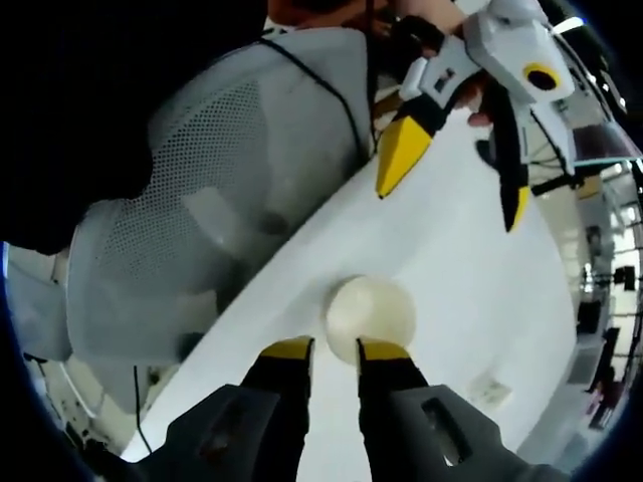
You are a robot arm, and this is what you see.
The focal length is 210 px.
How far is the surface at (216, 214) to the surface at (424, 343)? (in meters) About 0.303 m apart.
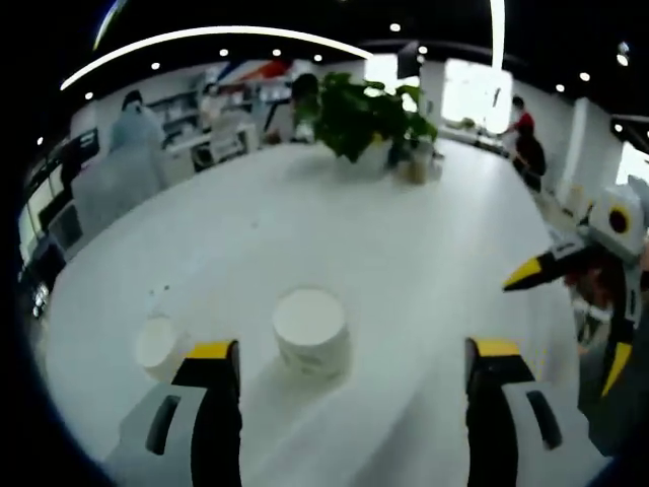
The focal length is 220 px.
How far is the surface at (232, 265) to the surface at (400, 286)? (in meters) About 0.242 m apart.
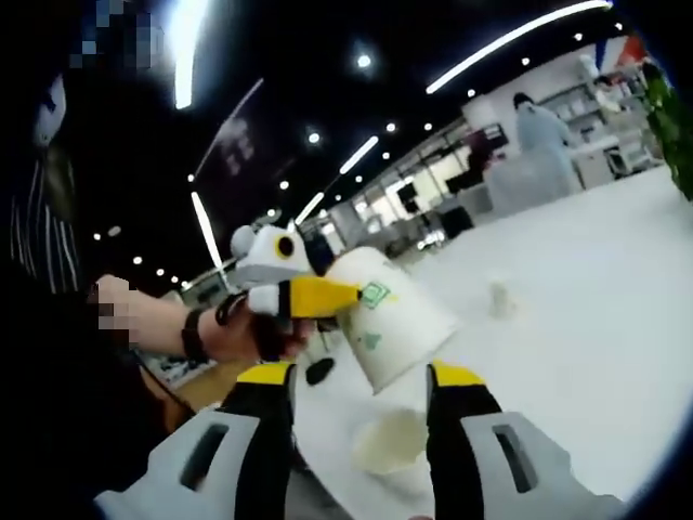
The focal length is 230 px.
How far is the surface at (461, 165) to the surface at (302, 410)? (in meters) About 5.817 m apart.
